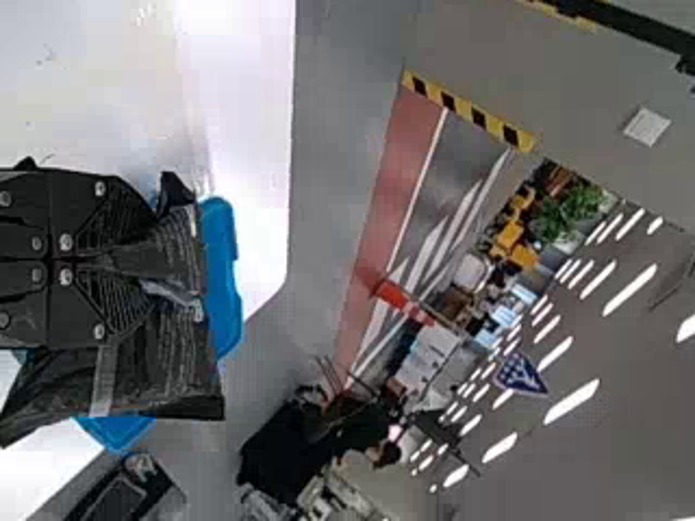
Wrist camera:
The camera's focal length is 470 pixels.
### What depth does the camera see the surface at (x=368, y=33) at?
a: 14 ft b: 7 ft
b

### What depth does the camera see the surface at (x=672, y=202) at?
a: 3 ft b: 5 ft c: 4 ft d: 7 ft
d

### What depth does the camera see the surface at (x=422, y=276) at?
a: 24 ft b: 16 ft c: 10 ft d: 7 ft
a

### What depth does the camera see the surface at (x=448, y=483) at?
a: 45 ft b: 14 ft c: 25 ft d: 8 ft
c

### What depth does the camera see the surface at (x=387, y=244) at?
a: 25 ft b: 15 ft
b

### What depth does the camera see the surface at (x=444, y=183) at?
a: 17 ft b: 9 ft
a

